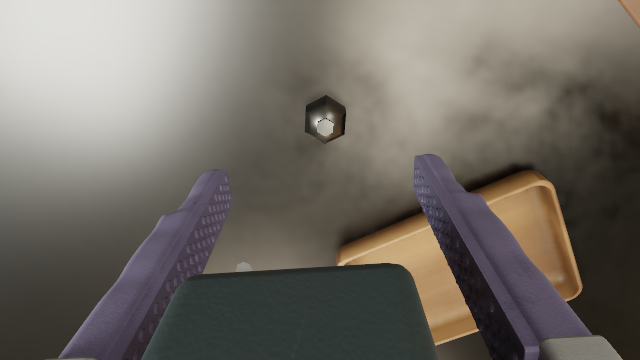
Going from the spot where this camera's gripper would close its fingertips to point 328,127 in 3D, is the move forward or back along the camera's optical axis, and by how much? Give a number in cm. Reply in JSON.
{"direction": "forward", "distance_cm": 3.6}

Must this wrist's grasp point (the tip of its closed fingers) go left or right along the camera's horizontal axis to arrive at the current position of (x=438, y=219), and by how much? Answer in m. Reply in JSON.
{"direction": "right", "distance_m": 0.040}

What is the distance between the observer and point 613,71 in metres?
0.21

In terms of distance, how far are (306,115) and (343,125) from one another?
21mm

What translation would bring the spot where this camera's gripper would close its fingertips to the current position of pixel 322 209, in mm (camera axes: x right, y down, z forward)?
(1, 20, 81)

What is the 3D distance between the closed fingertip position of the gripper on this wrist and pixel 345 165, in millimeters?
70

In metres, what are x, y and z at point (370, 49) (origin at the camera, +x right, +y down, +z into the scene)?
(0.027, -0.071, 0.206)

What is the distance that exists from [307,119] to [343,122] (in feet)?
0.07

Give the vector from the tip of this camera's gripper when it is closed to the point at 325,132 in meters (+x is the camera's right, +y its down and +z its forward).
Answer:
(0.002, -0.025, 0.037)

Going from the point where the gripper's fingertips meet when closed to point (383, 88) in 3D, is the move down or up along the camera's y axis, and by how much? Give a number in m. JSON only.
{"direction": "up", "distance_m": 0.051}

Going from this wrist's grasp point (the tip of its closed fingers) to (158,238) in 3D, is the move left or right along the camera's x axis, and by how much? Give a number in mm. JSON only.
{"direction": "left", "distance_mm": 51}

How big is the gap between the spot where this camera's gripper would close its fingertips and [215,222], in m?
0.05

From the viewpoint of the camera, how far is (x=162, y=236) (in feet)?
0.39

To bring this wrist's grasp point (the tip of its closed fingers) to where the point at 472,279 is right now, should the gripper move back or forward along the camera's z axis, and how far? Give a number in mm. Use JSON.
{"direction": "back", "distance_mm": 69}

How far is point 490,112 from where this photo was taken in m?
0.22

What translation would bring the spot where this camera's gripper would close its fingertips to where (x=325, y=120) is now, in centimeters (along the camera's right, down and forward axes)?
(0.2, -3.1, 3.4)

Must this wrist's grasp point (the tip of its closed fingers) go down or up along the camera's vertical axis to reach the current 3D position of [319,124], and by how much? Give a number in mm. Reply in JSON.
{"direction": "up", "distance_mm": 29}

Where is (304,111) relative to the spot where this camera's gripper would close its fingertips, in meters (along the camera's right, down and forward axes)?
(-0.010, -0.039, 0.053)

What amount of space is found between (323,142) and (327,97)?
0.99 inches

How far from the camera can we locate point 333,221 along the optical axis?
254 mm
